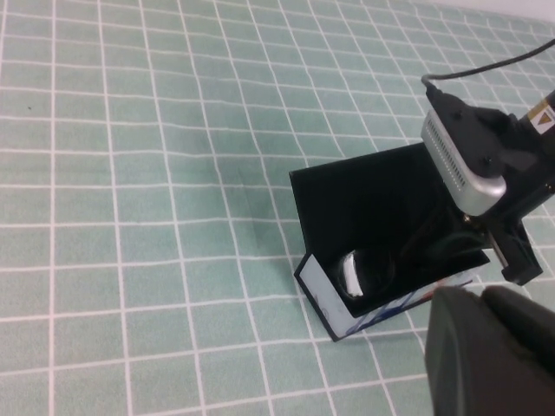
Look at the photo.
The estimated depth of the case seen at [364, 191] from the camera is 42 cm.
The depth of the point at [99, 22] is 60 cm.
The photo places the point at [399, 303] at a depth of 43 cm.
